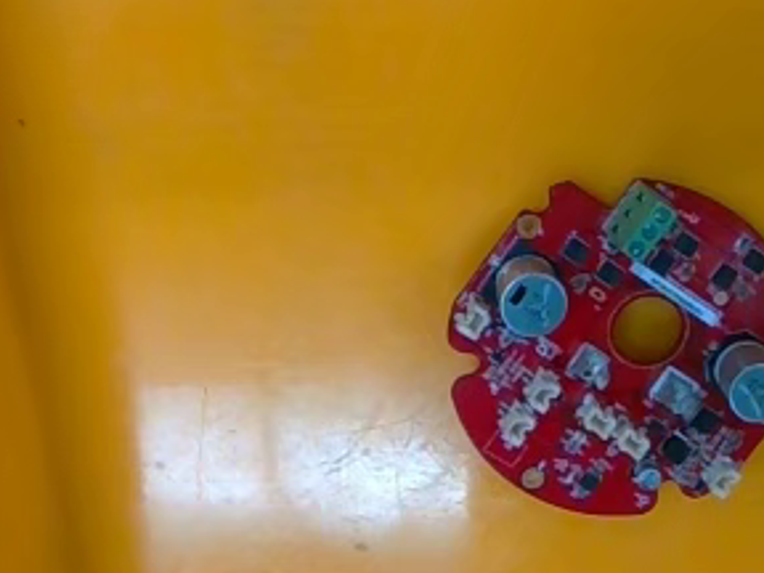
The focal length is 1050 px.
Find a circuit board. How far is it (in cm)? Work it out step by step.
Position in the image: (566, 415)
Edges: (530, 491), (718, 205)
Span in the image = sqrt((718 - 530)^2 + (491 - 205)^2) = 342 px
Real span: about 9.1 cm
Distance = focal length * real span / span in the image = 1050 * 9.1 / 342 = 27.9 cm
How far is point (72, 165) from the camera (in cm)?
26.2
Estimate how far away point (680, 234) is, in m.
0.262
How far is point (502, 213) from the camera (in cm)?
26.6
